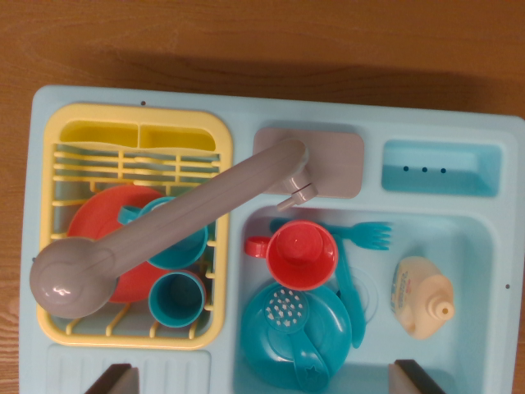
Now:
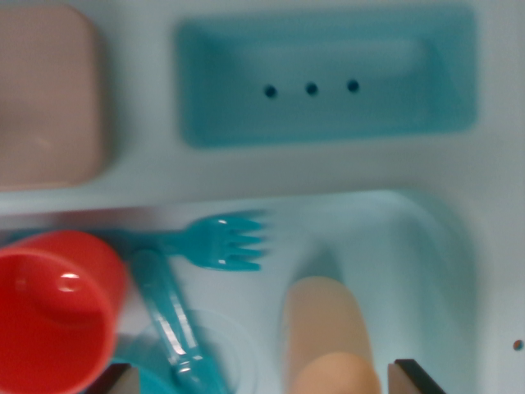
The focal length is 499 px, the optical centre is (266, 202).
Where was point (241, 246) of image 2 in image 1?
[380, 238]
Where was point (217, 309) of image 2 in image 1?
[362, 268]
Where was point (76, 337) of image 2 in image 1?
[300, 270]
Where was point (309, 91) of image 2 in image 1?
[424, 171]
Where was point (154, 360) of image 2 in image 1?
[329, 289]
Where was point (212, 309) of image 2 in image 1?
[360, 268]
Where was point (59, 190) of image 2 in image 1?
[338, 199]
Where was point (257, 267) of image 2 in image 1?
[387, 249]
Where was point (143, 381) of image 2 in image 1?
[327, 296]
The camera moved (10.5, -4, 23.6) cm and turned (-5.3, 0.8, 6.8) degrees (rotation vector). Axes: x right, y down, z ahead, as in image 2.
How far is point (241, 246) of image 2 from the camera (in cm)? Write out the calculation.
Same point in image 1: (380, 238)
Lens distortion: small
Without the rotation = (380, 238) rotated by (5.3, -0.8, -6.8) degrees = (373, 179)
Shift in x = 373 − 241 = 132 px
Pixels from centre = 373 − 266 = 107 px
Depth = (focal length × move right − pixels from centre × move ahead) ÷ shift = (499 × 10.5 − 107 × 23.6) ÷ 132 = (5239.5 − 2525.2) ÷ 132 = 2714.3 ÷ 132 = 20.6 cm
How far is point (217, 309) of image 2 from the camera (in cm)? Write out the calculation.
Same point in image 1: (362, 268)
Lens distortion: small
Without the rotation = (362, 268) rotated by (5.3, -0.8, -6.8) degrees = (359, 210)
Shift in x = 359 − 217 = 142 px
Pixels from centre = 359 − 266 = 93 px
Depth = (focal length × move right − pixels from centre × move ahead) ÷ shift = (499 × 10.5 − 93 × 23.6) ÷ 142 = (5239.5 − 2194.8) ÷ 142 = 3044.7 ÷ 142 = 21.4 cm
